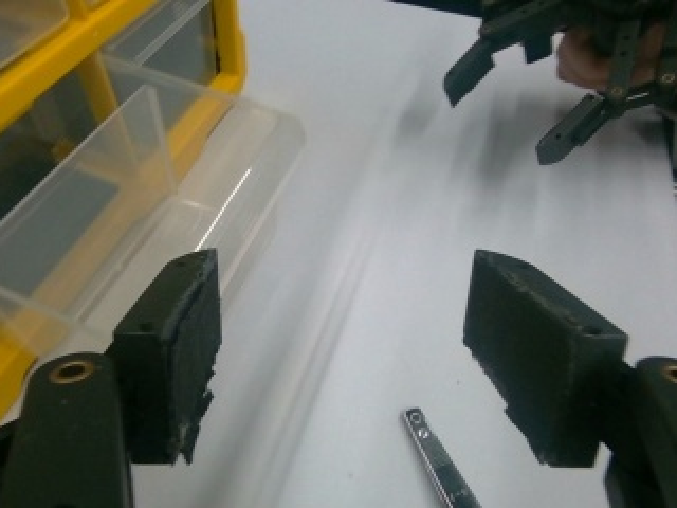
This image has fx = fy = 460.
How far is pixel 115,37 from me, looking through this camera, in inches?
8in
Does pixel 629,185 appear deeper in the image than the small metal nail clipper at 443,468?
Yes
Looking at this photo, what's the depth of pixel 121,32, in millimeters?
218mm
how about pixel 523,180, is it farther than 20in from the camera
No
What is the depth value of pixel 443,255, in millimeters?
290mm
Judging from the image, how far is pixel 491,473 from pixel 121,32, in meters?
0.28m
